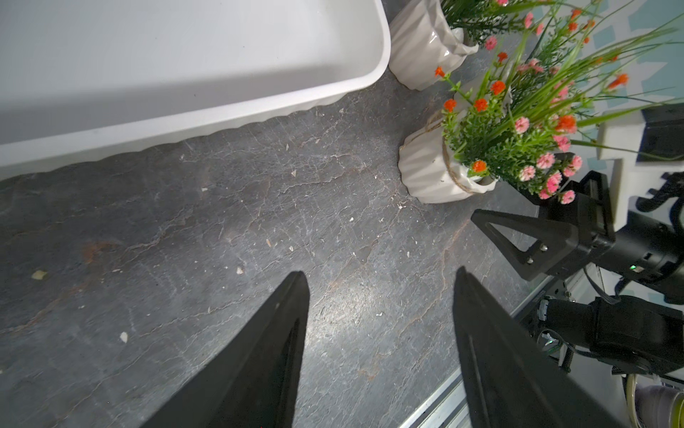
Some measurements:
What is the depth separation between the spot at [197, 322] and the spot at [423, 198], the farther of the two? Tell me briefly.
Around 13.3 cm, I think.
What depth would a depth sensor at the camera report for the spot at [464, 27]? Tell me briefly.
26.7 cm or so.
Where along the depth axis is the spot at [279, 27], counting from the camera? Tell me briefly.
Estimated at 25.0 cm.
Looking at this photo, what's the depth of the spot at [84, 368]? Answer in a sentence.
The depth is 14.6 cm.
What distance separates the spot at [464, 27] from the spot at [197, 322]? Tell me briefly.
approx 37.6 cm
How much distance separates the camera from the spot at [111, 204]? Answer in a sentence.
It's about 16.6 cm away.
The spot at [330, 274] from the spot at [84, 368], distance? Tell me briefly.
~18.2 cm
